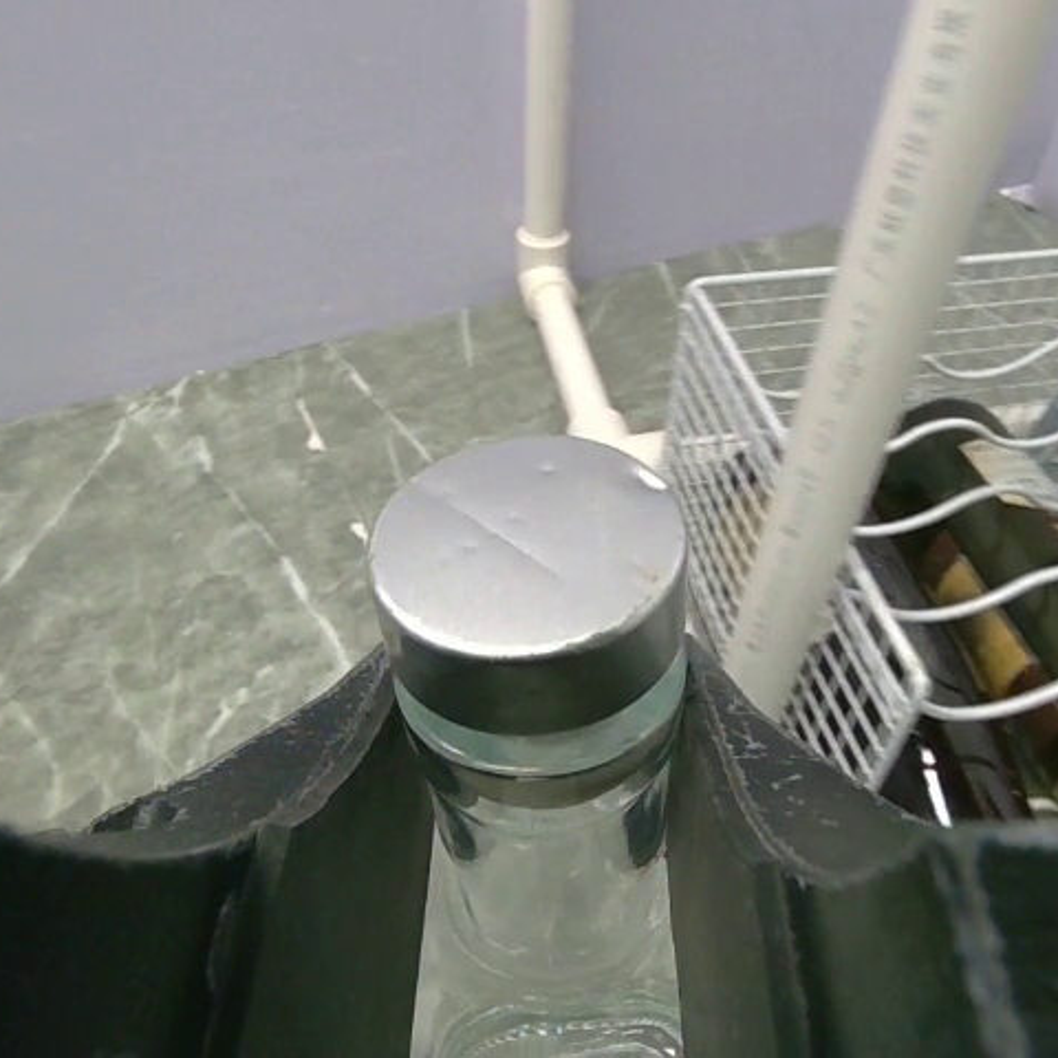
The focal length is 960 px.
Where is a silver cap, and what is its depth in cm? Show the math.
Pixel: (527, 549)
Opposite edges: (373, 585), (682, 585)
Size in the image = 682 - 373 = 309 px
Actual size ≈ 3.1 cm
Depth = focal length × actual size / size in the image = 960 × 3.1 / 309 = 9.6 cm
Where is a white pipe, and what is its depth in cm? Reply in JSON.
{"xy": [975, 42], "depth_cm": 16.6}
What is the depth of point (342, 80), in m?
0.505
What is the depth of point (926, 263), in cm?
19.8
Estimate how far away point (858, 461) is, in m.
0.239
